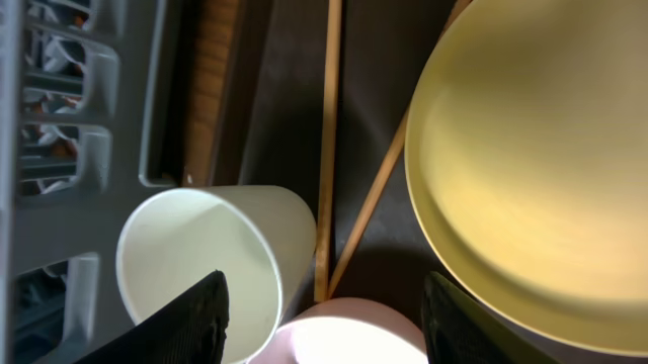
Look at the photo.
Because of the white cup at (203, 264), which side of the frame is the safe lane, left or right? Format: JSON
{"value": "right"}
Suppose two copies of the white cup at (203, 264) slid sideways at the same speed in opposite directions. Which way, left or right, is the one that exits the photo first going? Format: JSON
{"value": "left"}
